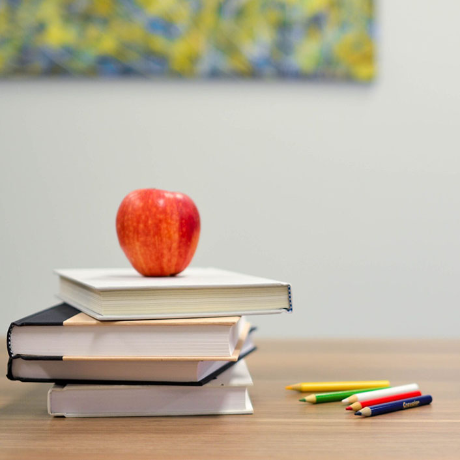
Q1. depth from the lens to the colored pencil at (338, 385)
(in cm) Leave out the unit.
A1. 77.4

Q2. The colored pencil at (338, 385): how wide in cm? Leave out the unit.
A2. 0.7

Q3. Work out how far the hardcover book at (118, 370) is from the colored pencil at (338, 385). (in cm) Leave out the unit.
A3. 20.1

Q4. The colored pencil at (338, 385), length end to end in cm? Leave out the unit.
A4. 9.4

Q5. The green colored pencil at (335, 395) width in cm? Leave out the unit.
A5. 0.7

